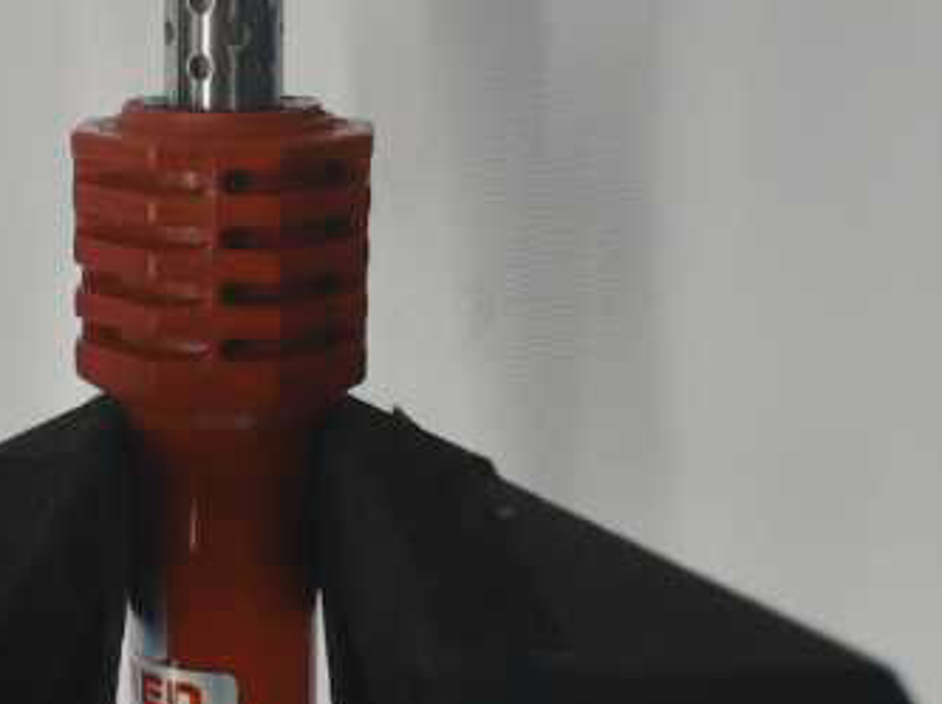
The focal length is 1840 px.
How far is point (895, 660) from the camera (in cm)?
25.2
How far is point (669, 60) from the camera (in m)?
0.207
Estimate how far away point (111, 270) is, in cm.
15.0
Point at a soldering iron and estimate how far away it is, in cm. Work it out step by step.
Pixel: (219, 510)
Edges: (77, 322), (366, 322)
Size in pixels = 366 − 77 = 289 px
True size ≈ 2.4 cm
Distance from the camera = focal length × true size ÷ size in pixels = 1840 × 2.4 ÷ 289 = 15.3 cm
